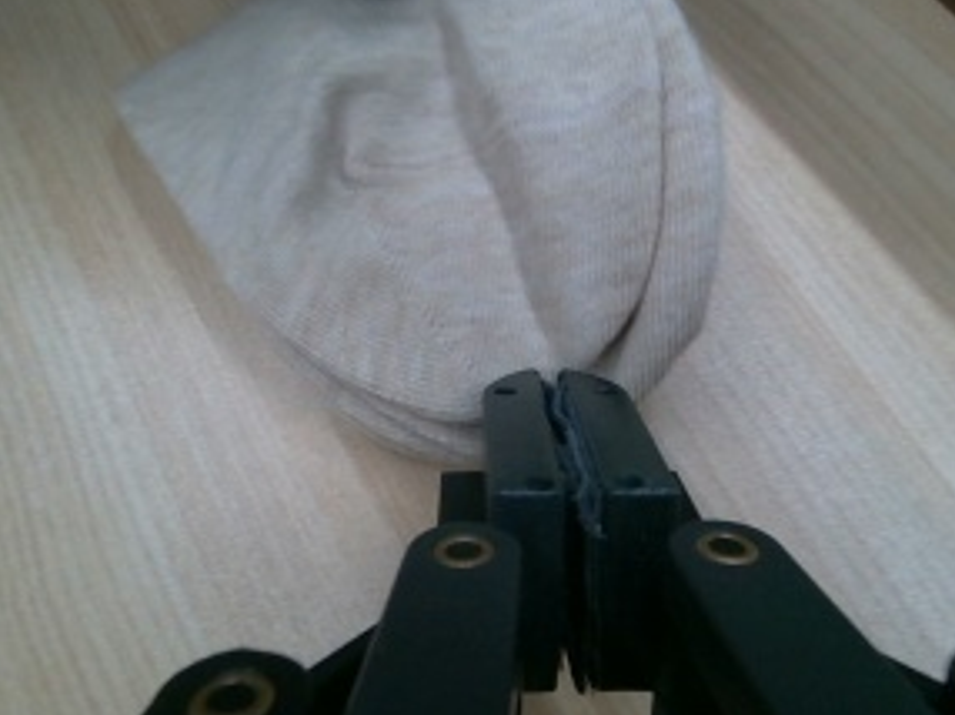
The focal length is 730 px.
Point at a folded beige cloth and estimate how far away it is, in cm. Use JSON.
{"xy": [449, 195], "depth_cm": 10.3}
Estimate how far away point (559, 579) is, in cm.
6.9
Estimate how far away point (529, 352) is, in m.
0.096
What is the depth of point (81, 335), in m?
0.124
